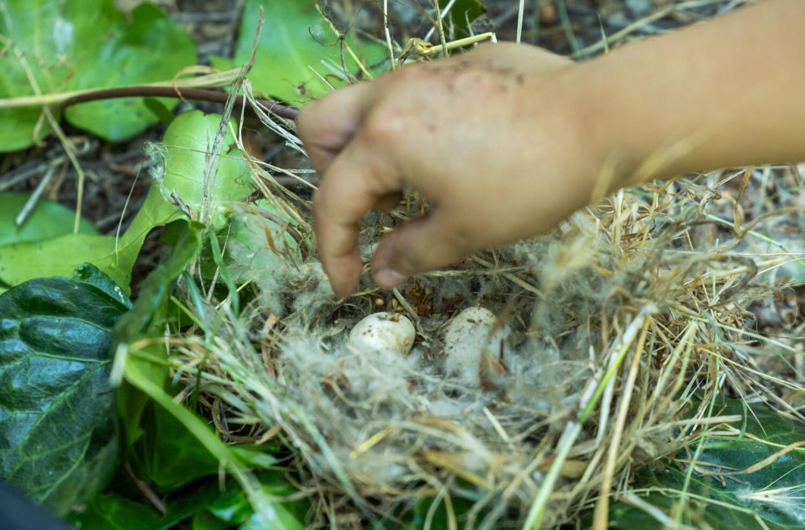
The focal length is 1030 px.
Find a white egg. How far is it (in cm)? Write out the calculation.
Position in the image: (471, 343)
Edges: (455, 376), (487, 309)
Size in pixels = √((487 - 455)² + (376 - 309)²) = 74 px
Actual size ≈ 1.9 cm
Depth = focal length · actual size / size in pixels = 1030 · 1.9 / 74 = 26.4 cm
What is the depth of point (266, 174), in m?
0.277
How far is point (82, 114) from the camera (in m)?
0.371
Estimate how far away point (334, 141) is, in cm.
23.7
